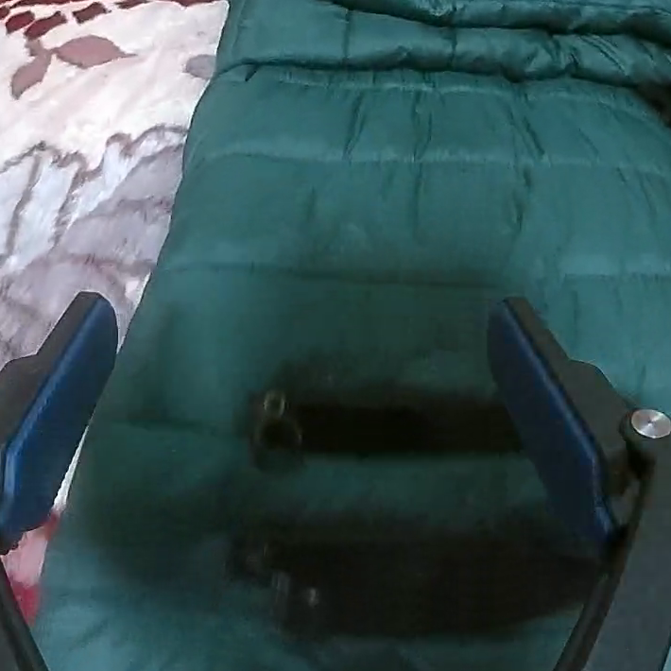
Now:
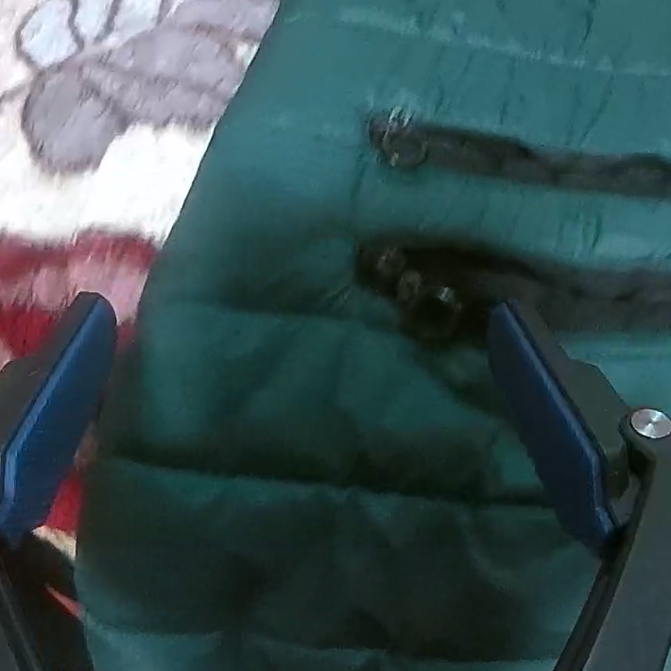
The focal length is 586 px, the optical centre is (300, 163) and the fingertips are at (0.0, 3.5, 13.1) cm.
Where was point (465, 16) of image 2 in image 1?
[370, 233]
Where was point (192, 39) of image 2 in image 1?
[82, 274]
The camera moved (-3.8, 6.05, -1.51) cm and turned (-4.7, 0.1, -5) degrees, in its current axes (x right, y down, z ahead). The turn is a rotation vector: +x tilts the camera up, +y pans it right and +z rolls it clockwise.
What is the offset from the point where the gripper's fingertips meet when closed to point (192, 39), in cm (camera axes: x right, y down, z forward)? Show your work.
Same point in image 1: (82, 274)
Lens distortion: noticeable, but triangulation still works here
Without the rotation = (82, 274) rotated by (4.7, -0.1, 5) degrees = (77, 206)
Parallax in y = 206 - 39 = 167 px
Pixels from centre = 206 - 163 = 43 px
Depth = (focal length × move down - pixels from centre × move ahead) / parallax = (586 × 6.05 - 43 × (-1.51)) / 167 = (3545.3 - (-64.93)) / 167 = 3610.23 / 167 = 21.6 cm
Right of the camera ≈ -4.1 cm
Down from the camera ≈ -4.7 cm
From the fingertips = (right, down, depth) - fingertips = (-4.1, -4.7, 21.6) - (0.0, 3.5, 13.1) = (-4.1, -8.2, 8.5) cm
Between the fingers? no
